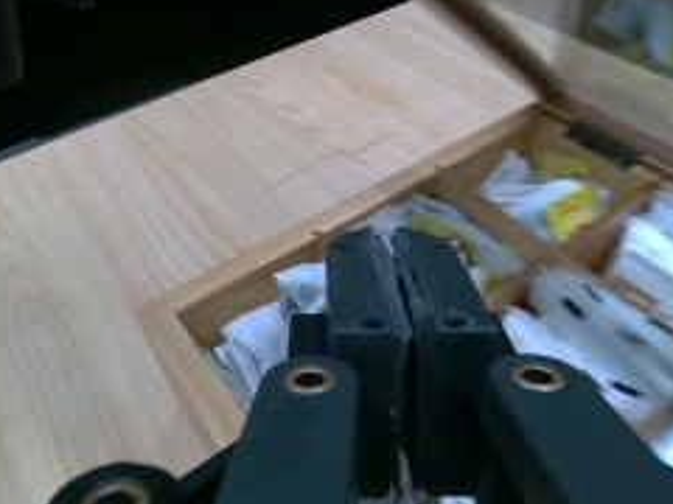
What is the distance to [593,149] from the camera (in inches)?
11.58

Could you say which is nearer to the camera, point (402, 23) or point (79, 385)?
point (79, 385)

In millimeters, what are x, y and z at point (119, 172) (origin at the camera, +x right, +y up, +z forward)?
(-151, 56, 420)

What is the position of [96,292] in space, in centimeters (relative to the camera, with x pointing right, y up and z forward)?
(-13.5, -2.3, 34.4)

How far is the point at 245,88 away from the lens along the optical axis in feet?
1.597

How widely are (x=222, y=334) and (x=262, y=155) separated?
0.200 m

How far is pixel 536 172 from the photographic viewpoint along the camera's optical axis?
1.034ft

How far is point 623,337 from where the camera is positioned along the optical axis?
213 millimetres

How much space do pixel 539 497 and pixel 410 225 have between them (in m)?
0.222

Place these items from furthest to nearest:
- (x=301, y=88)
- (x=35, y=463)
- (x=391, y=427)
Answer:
1. (x=301, y=88)
2. (x=35, y=463)
3. (x=391, y=427)

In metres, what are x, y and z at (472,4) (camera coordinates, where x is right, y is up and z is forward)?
(0.048, 0.088, 0.213)

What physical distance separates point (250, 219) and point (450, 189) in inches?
5.66

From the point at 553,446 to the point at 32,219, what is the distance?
398mm

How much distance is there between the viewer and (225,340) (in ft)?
0.837

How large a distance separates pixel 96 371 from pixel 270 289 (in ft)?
0.374

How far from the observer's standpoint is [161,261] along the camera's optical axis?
0.358m

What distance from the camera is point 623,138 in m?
0.284

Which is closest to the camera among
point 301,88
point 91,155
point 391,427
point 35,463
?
point 391,427

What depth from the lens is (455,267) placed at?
95 millimetres

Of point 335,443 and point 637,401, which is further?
point 637,401

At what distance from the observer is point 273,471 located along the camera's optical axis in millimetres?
56

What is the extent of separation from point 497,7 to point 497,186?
4.06 inches

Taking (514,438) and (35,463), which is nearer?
(514,438)
